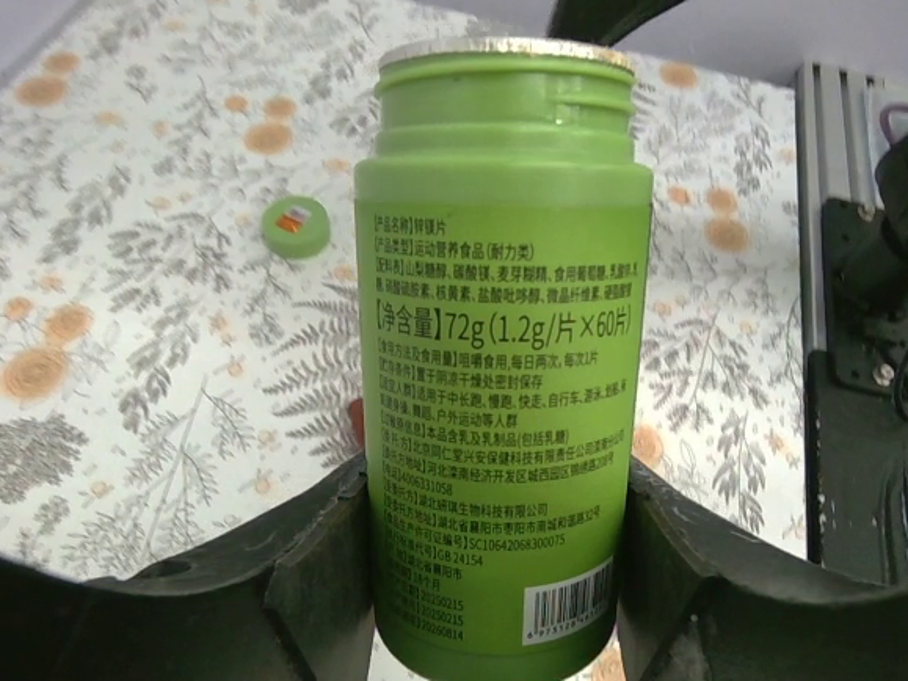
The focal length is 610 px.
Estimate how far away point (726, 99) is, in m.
0.62
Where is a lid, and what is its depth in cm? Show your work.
Location: (294, 223)
Endpoints: (262, 227), (328, 227)
Apparent span = 328 − 262 = 66 px
True span ≈ 4.8 cm
Distance from the camera = focal length × true span ÷ apparent span = 610 × 4.8 ÷ 66 = 44.4 cm
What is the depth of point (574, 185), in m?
0.08
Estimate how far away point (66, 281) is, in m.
0.44
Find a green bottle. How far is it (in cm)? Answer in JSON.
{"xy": [504, 195], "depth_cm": 8.1}
